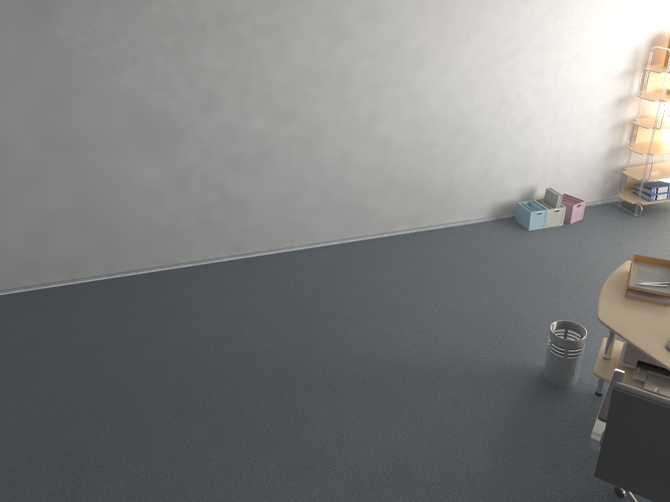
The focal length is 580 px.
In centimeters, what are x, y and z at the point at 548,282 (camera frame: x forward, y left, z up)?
(469, -173, -26)

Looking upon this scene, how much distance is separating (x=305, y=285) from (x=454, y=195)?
5.84 feet

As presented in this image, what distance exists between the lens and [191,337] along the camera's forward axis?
422 centimetres

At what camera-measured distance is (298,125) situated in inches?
192

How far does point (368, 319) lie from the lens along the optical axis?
4.34 meters

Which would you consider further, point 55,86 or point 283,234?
point 283,234

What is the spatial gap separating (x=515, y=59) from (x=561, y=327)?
8.54 ft

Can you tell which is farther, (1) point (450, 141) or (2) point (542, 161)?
(2) point (542, 161)

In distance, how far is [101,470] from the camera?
3167 millimetres

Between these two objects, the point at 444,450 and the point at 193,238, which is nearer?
the point at 444,450

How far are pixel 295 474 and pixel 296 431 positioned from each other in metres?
0.31

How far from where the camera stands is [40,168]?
451 centimetres

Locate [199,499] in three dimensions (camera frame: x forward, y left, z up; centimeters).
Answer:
(298, 70, -128)

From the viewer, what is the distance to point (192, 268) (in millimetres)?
5135

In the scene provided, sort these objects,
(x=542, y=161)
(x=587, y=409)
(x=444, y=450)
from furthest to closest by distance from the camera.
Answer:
(x=542, y=161)
(x=587, y=409)
(x=444, y=450)

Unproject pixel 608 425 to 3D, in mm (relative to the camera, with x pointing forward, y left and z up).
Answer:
(2236, -1053, -672)

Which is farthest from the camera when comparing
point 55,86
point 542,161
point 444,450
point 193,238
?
point 542,161

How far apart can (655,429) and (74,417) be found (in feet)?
10.3

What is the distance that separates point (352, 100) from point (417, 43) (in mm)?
703

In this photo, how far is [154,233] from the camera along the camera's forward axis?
16.3 feet

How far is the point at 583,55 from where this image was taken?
5.22 metres

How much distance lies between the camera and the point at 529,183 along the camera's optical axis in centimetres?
570

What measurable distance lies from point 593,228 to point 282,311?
3125 millimetres
